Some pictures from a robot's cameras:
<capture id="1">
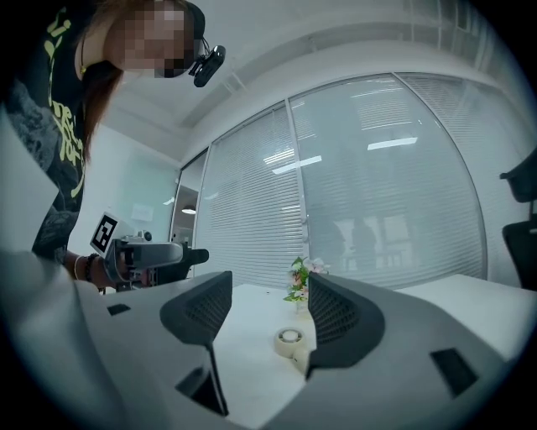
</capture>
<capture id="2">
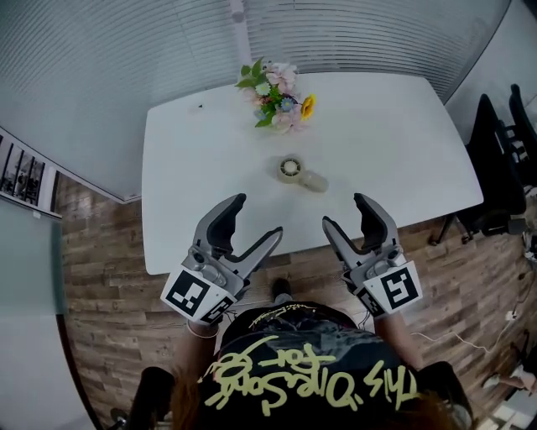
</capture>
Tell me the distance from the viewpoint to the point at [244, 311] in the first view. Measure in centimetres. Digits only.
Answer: 38.4
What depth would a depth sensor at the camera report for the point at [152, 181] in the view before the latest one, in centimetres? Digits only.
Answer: 145.4
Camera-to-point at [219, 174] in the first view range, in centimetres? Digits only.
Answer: 119.9
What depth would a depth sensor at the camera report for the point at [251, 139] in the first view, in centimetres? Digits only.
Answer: 110.7
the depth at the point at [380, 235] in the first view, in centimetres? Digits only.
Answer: 47.4
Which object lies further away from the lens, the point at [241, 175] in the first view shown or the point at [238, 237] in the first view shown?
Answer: point at [241, 175] in the first view shown
